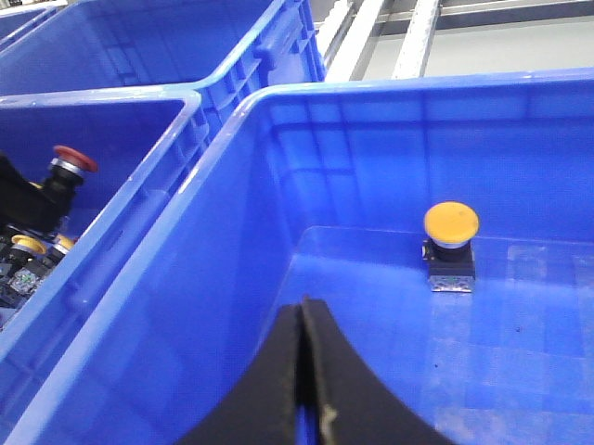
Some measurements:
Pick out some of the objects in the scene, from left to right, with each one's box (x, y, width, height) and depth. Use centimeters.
1. blue plastic bin: [0, 92, 208, 347], 45.0 cm
2. blue plastic bin: [0, 0, 325, 135], 67.1 cm
3. blue plastic bin: [0, 6, 58, 46], 70.4 cm
4. blue plastic bin: [6, 70, 588, 375], 42.1 cm

